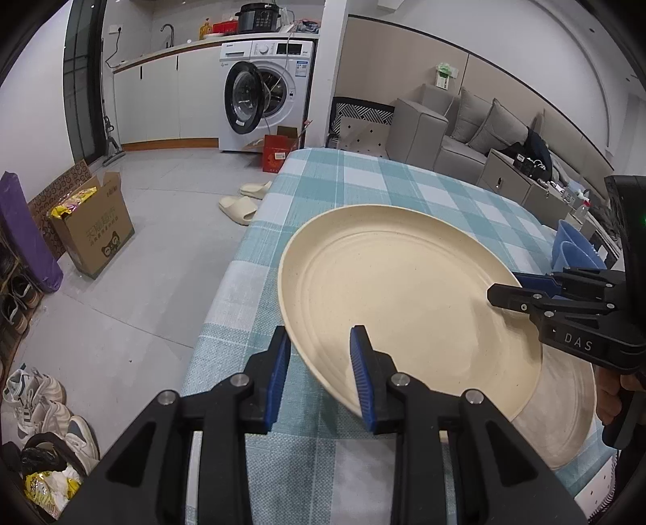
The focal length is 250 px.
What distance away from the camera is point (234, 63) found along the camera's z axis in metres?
1.08

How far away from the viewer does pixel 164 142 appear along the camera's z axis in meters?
1.59

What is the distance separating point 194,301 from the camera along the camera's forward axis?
2.354 feet

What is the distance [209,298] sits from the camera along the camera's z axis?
0.74 m

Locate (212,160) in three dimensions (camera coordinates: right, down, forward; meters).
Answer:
(-0.742, -0.733, 1.461)

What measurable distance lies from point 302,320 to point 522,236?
521 millimetres

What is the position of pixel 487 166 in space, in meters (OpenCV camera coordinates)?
(0.899, -0.554, 1.038)

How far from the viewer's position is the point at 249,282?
225 mm

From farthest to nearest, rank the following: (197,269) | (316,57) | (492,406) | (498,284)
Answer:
(316,57) → (197,269) → (498,284) → (492,406)

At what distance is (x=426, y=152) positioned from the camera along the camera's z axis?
1255 millimetres

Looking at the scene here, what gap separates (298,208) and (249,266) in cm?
12.3

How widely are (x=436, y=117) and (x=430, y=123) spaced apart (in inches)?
2.24

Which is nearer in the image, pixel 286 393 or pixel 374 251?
pixel 286 393

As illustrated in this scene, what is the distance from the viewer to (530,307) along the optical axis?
0.13 metres

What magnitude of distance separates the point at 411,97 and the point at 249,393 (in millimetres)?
2245

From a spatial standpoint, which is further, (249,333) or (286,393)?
(249,333)

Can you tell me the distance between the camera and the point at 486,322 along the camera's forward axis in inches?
6.32
